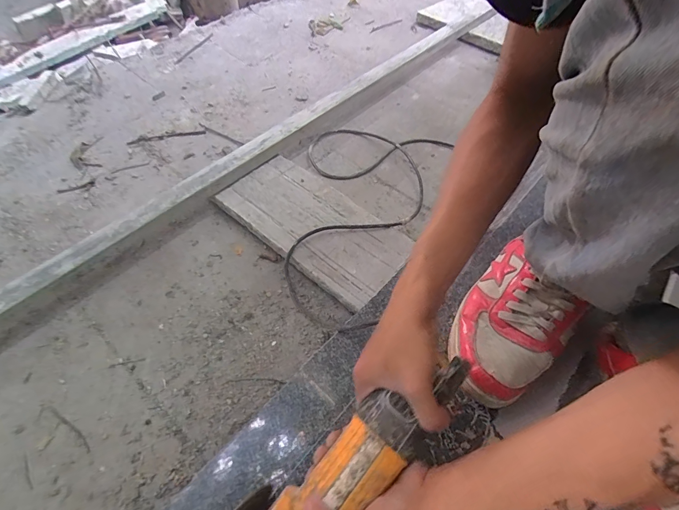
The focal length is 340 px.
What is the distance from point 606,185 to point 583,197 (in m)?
0.02

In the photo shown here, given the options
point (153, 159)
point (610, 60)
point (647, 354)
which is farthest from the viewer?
point (153, 159)

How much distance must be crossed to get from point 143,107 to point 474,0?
1018 mm

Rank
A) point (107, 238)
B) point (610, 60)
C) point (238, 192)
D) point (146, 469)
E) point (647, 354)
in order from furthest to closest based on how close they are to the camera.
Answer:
point (238, 192), point (107, 238), point (146, 469), point (647, 354), point (610, 60)

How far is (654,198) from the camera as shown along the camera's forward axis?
0.14 m

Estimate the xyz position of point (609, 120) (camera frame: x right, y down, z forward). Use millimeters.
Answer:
(109, -54, 138)

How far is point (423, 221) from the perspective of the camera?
0.60 m

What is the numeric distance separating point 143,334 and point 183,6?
5.781 feet

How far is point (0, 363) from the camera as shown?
0.45m

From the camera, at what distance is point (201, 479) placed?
1.106ft

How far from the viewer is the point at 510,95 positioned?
30.4 centimetres

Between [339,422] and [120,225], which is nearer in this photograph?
[339,422]

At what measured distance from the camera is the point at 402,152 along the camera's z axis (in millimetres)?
689

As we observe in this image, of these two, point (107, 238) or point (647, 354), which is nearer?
point (647, 354)

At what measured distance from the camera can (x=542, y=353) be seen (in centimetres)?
36.7

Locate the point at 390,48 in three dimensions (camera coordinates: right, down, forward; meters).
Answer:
(0.138, -0.564, 0.932)

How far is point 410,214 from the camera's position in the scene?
60.2cm

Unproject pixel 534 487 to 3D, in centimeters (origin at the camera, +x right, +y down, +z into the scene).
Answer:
(13.2, 15.7, 23.1)

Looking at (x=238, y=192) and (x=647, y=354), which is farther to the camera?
(x=238, y=192)

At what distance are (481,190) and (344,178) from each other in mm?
369

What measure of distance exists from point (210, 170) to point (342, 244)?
25.7cm

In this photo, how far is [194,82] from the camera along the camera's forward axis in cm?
85.1

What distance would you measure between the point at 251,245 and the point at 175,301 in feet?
0.46
